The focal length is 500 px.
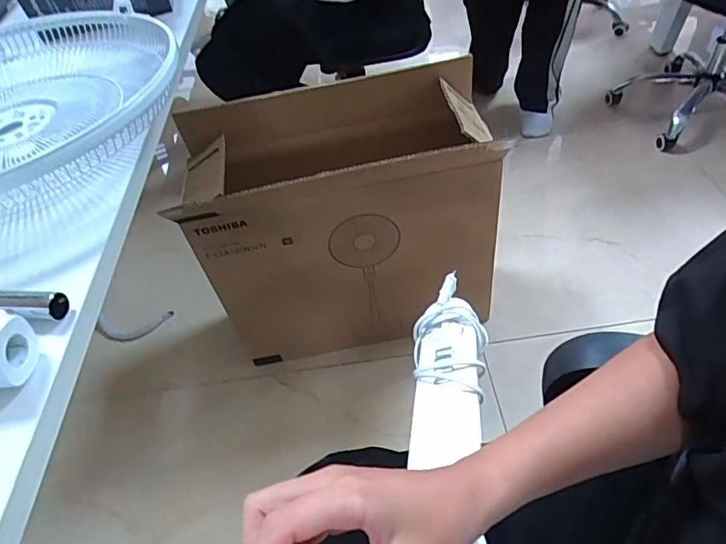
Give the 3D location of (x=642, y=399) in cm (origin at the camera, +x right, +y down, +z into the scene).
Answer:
(19.2, 8.8, 34.7)

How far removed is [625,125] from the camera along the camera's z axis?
153.4cm

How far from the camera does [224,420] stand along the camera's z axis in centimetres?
114.9

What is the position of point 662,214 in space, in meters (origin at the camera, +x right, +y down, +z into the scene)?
(0.821, -0.159, 1.383)

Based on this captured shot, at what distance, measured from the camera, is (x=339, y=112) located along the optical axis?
38.23 inches

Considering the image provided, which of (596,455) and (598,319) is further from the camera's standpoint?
(598,319)

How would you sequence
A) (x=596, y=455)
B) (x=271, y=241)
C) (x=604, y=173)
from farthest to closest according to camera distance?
(x=604, y=173), (x=271, y=241), (x=596, y=455)

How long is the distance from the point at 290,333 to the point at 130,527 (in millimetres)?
497

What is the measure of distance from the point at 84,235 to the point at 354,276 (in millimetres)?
623

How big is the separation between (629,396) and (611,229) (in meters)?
1.166

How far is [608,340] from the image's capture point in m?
0.571

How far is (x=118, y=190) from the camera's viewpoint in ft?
1.743

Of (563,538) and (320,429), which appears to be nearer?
(563,538)

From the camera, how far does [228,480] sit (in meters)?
1.065

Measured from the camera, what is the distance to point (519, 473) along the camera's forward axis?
1.011ft

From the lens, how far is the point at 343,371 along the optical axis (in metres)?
1.208

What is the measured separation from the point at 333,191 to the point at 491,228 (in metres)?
0.341

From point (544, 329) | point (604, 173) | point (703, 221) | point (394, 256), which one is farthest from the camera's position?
point (604, 173)

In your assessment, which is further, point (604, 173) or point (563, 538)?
point (604, 173)

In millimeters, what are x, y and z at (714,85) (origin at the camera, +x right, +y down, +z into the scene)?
(985, -521, 1414)

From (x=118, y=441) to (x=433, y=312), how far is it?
2.754 feet

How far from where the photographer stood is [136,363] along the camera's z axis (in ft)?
4.113

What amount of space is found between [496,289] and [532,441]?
38.47 inches
